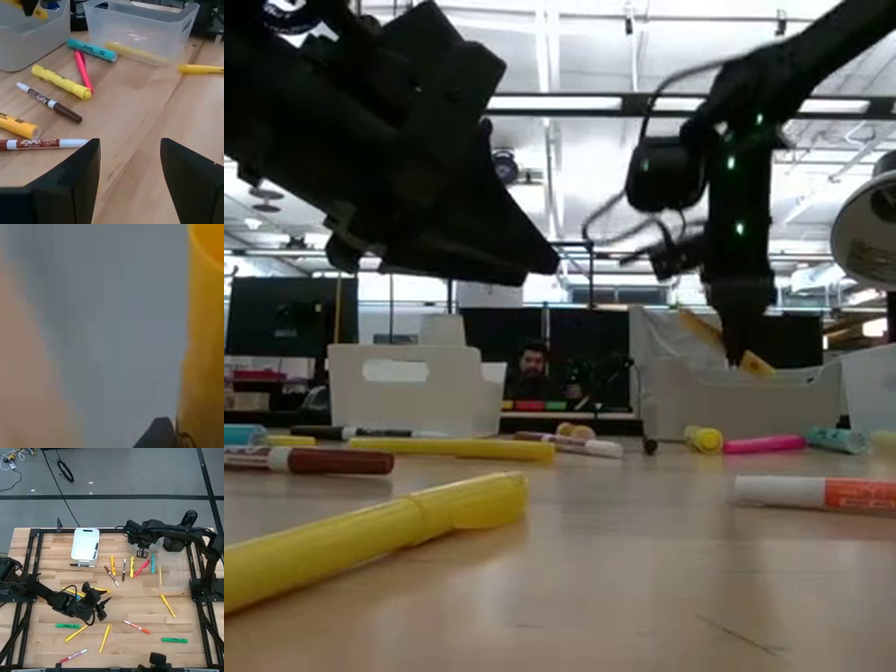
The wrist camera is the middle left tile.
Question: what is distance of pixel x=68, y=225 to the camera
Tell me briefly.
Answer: Estimated at 16.1 cm.

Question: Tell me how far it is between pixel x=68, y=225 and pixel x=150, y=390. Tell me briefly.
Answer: It comes to 8.1 cm.

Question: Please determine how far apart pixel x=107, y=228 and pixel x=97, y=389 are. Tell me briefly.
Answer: Around 6.9 cm, point to point.

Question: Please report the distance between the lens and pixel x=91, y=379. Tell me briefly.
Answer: 18.0 cm from the camera.

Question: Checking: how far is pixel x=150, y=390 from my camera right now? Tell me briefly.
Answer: 18.8 cm from the camera.

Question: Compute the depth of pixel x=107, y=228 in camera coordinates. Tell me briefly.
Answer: Pixel x=107, y=228 sits about 16.5 cm away.

